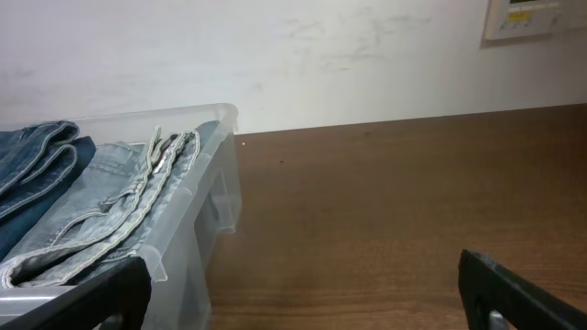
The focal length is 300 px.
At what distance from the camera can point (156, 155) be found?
26.9cm

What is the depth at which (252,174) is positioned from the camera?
48.5 cm

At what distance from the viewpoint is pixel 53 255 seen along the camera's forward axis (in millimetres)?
177

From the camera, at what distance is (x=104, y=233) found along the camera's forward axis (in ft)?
0.69

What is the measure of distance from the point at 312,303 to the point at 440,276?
125 mm

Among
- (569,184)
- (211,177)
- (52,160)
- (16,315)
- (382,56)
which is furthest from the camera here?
(382,56)

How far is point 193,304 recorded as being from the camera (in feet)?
0.84

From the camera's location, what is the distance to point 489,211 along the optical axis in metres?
0.35

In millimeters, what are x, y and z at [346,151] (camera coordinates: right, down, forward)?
(92, -24, 521)

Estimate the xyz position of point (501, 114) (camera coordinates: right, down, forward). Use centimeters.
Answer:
(41.2, -10.0, 58.9)

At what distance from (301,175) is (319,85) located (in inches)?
8.18

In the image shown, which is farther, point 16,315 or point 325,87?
point 325,87

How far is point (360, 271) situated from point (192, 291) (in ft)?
0.52

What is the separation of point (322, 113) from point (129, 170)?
1.302 feet

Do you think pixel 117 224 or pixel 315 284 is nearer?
pixel 117 224

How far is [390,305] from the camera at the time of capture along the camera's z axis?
264mm

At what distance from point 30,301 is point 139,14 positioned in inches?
20.90

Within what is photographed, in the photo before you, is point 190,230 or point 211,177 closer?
point 190,230

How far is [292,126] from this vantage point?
624 millimetres

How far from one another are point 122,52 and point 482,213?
0.64m

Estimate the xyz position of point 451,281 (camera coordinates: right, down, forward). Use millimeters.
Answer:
(48, 35, 90)

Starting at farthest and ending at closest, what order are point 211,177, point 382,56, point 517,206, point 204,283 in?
1. point 382,56
2. point 517,206
3. point 204,283
4. point 211,177

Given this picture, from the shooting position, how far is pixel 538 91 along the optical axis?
1.891ft
